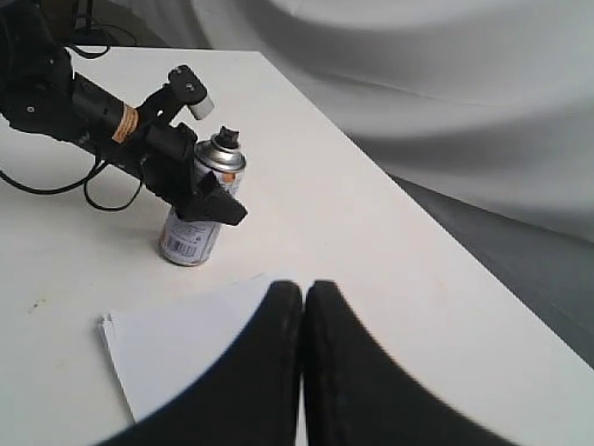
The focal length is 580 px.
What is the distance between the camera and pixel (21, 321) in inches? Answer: About 21.0 inches
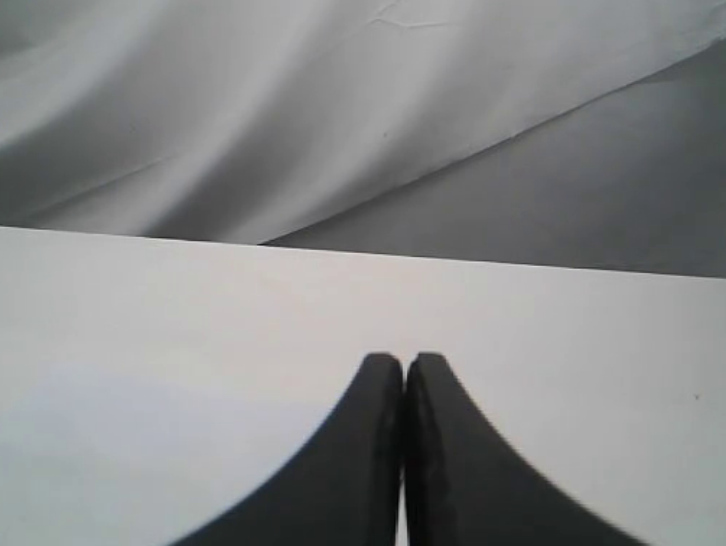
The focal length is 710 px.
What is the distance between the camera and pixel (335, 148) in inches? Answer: About 40.4 inches
